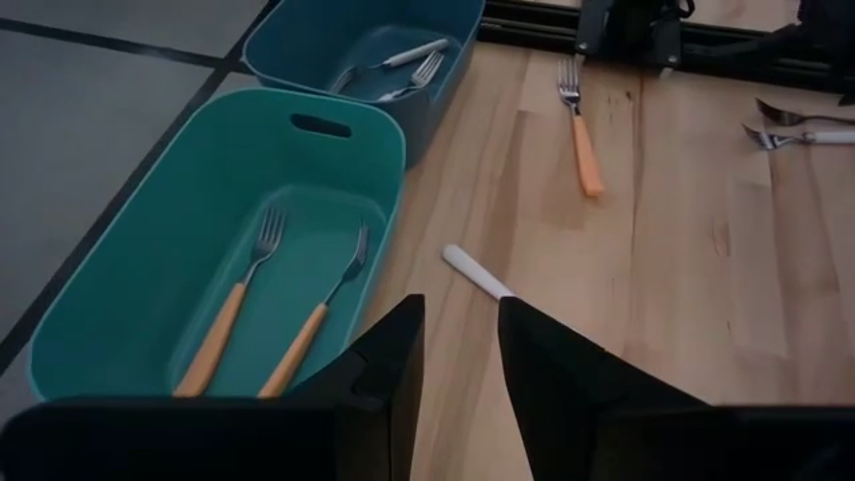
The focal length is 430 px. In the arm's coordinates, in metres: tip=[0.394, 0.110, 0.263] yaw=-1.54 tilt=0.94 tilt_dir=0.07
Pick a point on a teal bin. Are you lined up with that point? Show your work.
Teal bin: at (295, 151)
Where the gripper would land if lowered vertically: (461, 465)
Gap right in the picture ~ -0.152 m
Gap up in the picture ~ 0.266 m
Picture right, in the arm's axes = (cos(yaw), sin(yaw)) = (cos(-1.54), sin(-1.54)) = (0.031, -1.000)
Picture up, in the arm's axes = (-sin(yaw), cos(yaw)) = (1.000, 0.031)
Move = gap right * picture right + gap up * picture up = -0.152 * (0.031, -1.000) + 0.266 * (1.000, 0.031) = (0.261, 0.160) m
Target = tip + move = (0.394, 0.110) + (0.261, 0.160) = (0.655, 0.270) m
Distance to move = sqrt(0.261**2 + 0.160**2) = 0.306 m
Lined up (within 0.02 m)? 0.306 >= 0.02, so no
